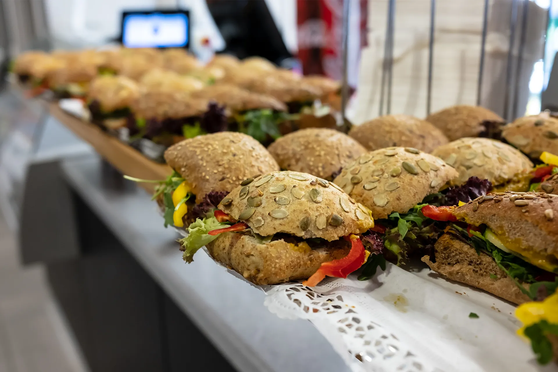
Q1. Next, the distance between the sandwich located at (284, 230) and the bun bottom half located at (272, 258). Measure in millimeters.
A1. 21 mm

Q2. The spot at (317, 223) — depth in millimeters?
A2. 446 mm

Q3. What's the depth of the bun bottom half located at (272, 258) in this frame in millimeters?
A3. 438 mm

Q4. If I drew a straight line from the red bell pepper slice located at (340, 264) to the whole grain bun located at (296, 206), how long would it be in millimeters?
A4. 48 mm

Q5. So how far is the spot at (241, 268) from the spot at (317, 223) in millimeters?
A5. 58 mm

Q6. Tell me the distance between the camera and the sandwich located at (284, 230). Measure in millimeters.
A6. 445 mm

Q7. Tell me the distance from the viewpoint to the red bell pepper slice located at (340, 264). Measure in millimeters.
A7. 443 mm

